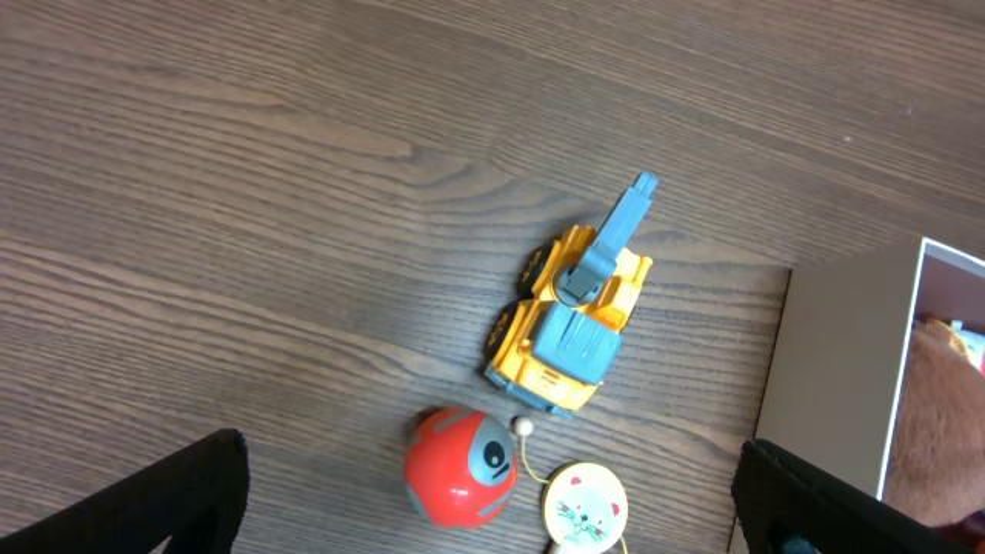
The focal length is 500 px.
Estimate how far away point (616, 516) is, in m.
0.285
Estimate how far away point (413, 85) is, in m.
0.319
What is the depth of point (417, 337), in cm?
29.3
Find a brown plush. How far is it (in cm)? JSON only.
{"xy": [934, 482], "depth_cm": 25.0}
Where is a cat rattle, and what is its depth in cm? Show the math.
Pixel: (582, 502)
Endpoints: (543, 494), (614, 472)
Apparent size = √((614 − 543)² + (494 − 472)²) = 74 px
Actual size ≈ 4.4 cm
Depth = focal length × actual size / apparent size = 500 × 4.4 / 74 = 29.7 cm
